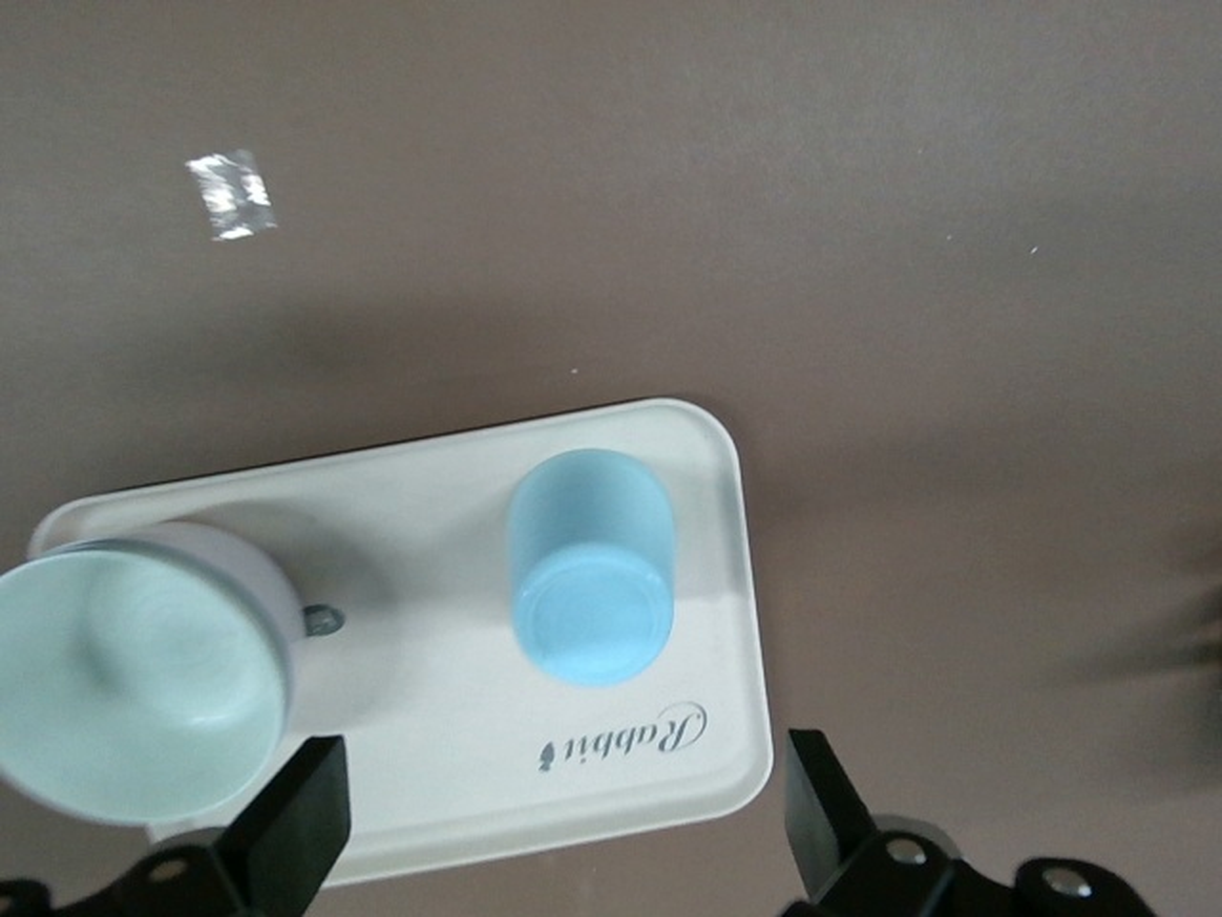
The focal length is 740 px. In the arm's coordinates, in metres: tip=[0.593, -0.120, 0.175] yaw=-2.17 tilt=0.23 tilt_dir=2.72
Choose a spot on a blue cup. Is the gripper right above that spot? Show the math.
Blue cup: pixel (592, 516)
Spot straight below the gripper: (574, 569)
Gap right in the image ≈ 0.006 m
Gap up in the image ≈ 0.010 m
Image right, in the arm's axes = (cos(yaw), sin(yaw)) = (cos(-2.17), sin(-2.17)) = (-0.564, -0.826)
Image up, in the arm's axes = (-sin(yaw), cos(yaw)) = (0.826, -0.564)
Move = gap right · image right + gap up · image up = 0.006 · (-0.564, -0.826) + 0.010 · (0.826, -0.564) = (0.005, -0.011) m
Goal = tip + move = (0.593, -0.120) + (0.005, -0.011) = (0.598, -0.131) m
Distance to move = √(0.005² + (-0.011)²) = 0.012 m
Lined up (within 0.02 m)? 0.012 < 0.02, so yes
